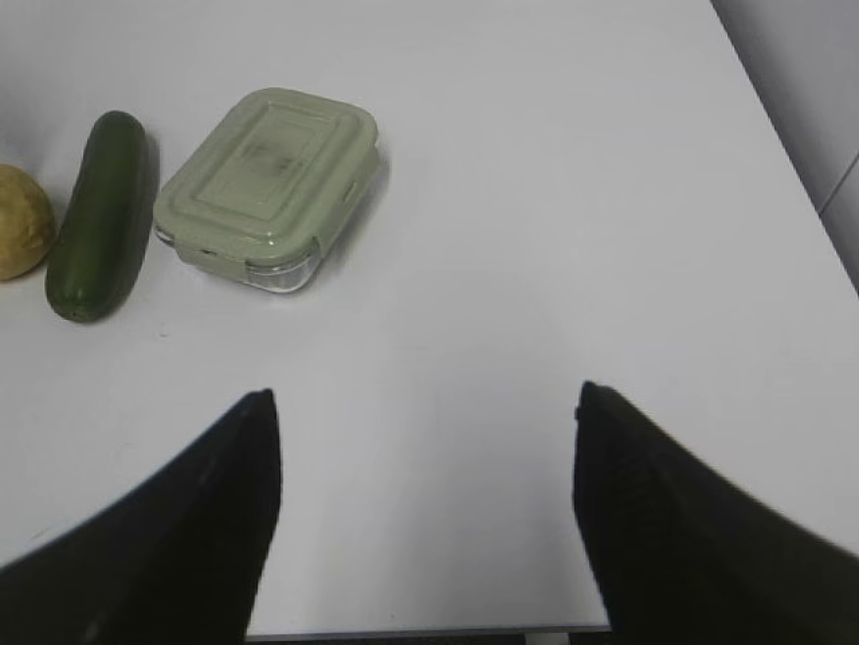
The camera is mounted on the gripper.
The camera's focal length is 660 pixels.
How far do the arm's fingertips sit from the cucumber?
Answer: 35 cm
